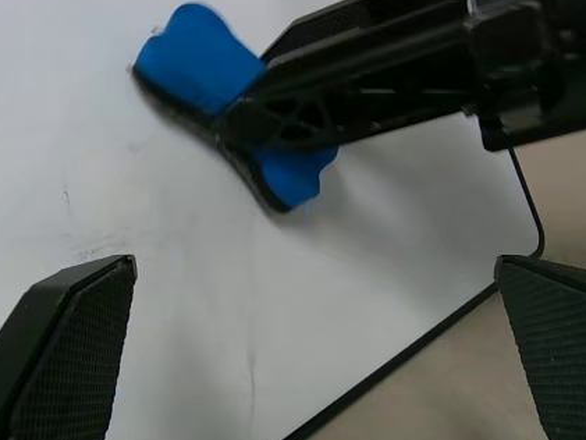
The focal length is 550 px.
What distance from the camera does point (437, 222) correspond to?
23.9cm

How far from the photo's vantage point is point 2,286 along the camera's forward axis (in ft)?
0.406

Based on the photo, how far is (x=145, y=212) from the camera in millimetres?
153

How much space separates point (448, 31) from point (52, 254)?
0.352 feet

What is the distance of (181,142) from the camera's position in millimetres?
166

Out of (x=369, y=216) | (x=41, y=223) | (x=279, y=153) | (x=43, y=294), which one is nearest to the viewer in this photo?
(x=43, y=294)

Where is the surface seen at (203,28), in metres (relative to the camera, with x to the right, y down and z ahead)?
(-0.026, -0.055, 0.157)

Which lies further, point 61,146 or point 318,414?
point 318,414

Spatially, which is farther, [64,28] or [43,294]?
[64,28]

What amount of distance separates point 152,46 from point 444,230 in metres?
0.148

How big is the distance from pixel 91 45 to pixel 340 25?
0.232 ft

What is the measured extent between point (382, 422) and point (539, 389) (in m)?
0.101

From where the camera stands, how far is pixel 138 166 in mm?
155

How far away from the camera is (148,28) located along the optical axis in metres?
0.167

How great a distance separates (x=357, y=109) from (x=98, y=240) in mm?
76

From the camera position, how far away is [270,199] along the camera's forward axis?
0.567 feet

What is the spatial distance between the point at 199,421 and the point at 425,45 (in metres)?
0.113

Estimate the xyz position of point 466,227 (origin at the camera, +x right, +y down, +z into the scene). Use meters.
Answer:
(0.078, 0.004, 0.251)

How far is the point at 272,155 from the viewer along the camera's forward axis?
163 millimetres

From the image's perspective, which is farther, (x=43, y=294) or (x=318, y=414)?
(x=318, y=414)

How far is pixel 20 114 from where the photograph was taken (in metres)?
0.136

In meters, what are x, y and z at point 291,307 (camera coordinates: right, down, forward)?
(-0.001, 0.029, 0.180)

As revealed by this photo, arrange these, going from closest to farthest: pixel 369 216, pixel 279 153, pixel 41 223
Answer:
1. pixel 41 223
2. pixel 279 153
3. pixel 369 216
